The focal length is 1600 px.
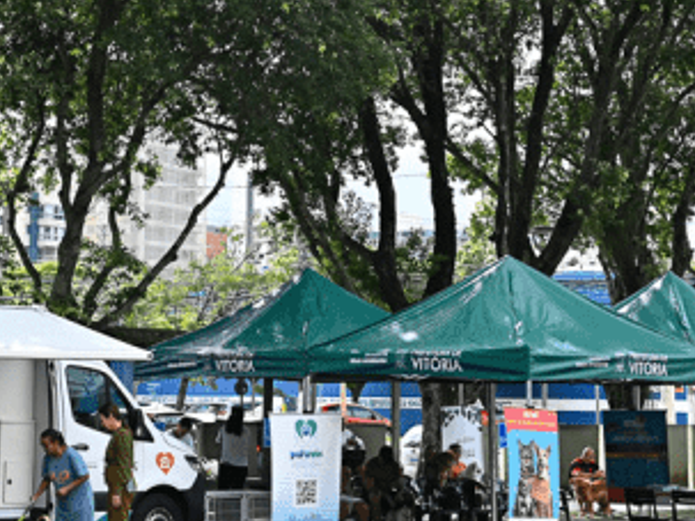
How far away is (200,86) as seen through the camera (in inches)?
885

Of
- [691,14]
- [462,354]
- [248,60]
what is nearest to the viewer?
[462,354]

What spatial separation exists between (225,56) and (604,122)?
745cm

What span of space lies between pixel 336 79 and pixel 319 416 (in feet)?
15.1

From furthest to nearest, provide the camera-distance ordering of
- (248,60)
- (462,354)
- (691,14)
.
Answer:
(691,14)
(248,60)
(462,354)

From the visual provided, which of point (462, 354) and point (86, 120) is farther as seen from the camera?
point (86, 120)

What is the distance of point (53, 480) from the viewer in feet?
51.7

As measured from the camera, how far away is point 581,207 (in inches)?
981

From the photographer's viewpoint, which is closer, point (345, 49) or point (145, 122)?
point (345, 49)

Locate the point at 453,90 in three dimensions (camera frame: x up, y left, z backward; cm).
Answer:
(305, -188, -2882)

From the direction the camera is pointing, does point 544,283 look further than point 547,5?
No

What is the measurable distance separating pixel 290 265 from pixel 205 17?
24.3 meters

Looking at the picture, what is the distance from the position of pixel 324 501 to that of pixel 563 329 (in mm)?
3351

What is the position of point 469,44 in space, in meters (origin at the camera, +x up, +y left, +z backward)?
(3.44, -1.93, -25.60)

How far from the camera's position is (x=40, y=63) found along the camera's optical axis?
75.7 ft

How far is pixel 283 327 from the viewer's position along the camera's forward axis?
69.4 ft

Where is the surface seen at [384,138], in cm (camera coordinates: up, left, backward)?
(218, -65, -2878)

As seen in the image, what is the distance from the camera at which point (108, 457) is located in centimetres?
1571

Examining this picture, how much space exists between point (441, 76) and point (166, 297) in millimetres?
31692

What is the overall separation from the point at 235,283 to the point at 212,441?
2432 centimetres

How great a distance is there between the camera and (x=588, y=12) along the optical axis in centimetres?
2664

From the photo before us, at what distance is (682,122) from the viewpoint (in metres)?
29.5

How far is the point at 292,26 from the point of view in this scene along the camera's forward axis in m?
20.5
